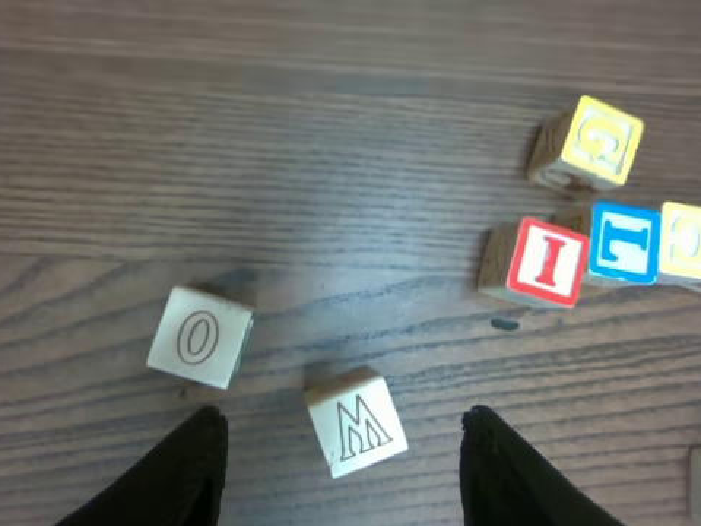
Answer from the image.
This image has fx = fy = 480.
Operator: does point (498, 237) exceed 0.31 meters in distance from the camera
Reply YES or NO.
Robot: NO
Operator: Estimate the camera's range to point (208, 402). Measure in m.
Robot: about 0.195 meters
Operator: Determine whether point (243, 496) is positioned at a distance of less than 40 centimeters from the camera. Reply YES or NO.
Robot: YES
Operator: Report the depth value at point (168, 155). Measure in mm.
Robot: about 202 millimeters
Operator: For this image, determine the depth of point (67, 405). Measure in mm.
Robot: about 188 millimeters
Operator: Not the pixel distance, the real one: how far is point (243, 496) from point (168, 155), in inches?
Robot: about 5.8 inches
